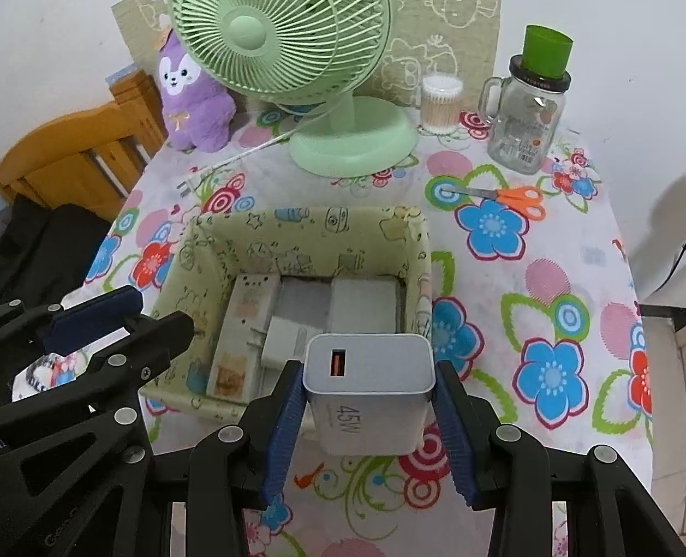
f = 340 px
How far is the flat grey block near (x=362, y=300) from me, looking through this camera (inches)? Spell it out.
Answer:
Eleven inches
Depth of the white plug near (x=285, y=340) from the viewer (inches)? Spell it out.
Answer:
Ten inches
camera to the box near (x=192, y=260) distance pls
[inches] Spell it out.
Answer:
Ten inches
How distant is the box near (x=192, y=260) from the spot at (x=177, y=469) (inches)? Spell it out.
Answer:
Nine inches
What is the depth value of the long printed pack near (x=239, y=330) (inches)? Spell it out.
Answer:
Eleven inches
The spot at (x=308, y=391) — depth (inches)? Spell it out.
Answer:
Four inches
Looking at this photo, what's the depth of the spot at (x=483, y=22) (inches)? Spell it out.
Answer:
Thirteen inches
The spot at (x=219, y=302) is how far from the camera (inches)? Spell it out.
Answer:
Twelve inches
